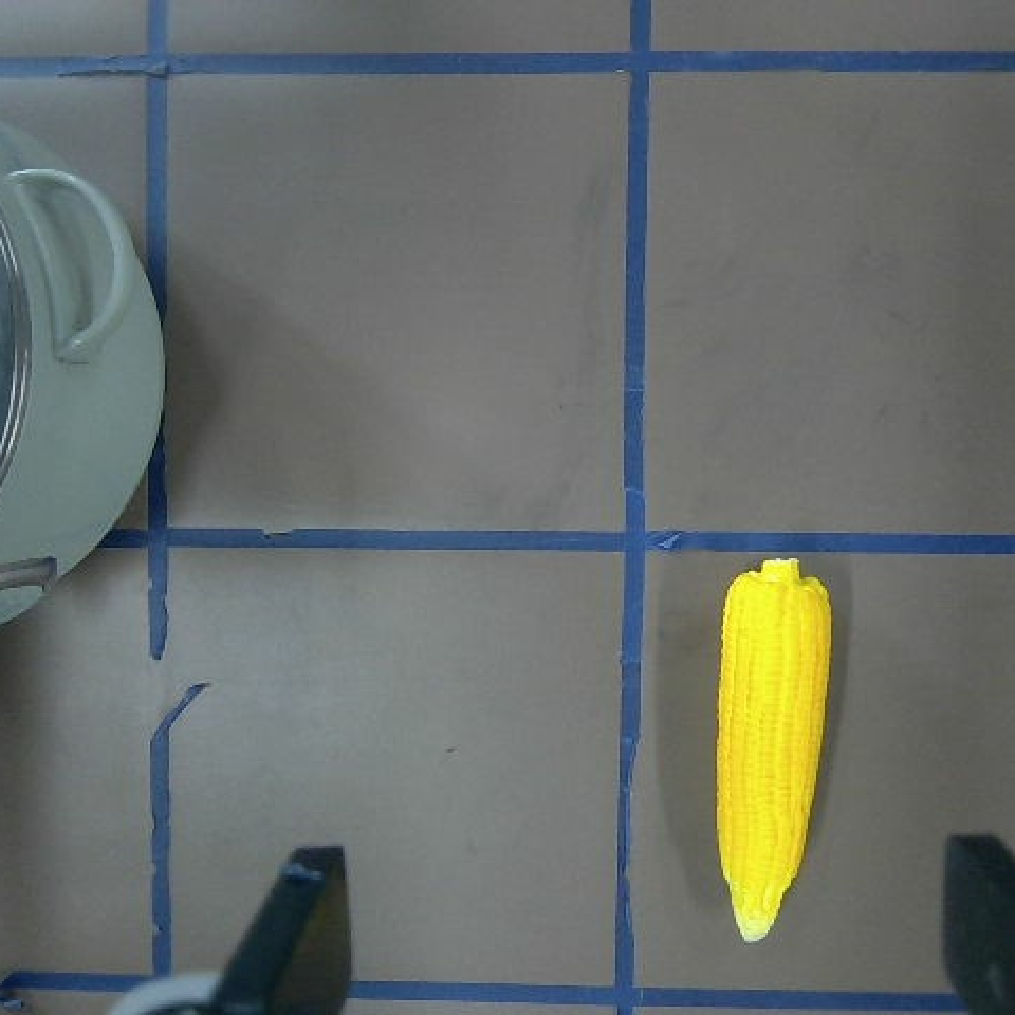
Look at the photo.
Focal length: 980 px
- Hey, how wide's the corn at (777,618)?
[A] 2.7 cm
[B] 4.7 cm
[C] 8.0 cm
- B
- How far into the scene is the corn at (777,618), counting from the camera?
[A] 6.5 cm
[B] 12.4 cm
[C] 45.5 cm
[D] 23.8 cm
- C
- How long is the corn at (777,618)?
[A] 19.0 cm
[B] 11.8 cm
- A
